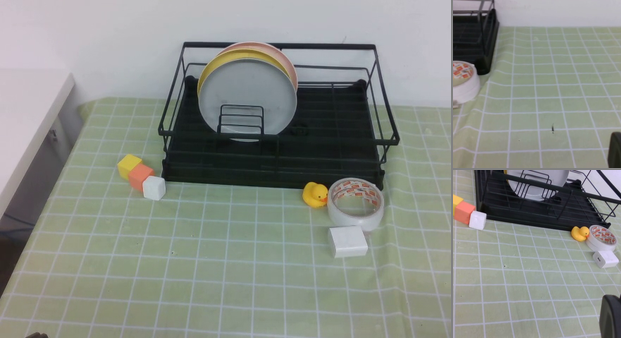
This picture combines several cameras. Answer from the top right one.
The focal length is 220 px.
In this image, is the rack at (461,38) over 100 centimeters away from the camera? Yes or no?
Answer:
no
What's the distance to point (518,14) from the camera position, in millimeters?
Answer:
691 millimeters
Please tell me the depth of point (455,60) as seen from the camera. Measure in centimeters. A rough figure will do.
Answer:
46 centimeters
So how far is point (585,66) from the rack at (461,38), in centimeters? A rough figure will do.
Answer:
33 centimeters
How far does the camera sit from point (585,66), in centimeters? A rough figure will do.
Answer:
53 centimeters
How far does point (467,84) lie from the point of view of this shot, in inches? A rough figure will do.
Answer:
16 inches
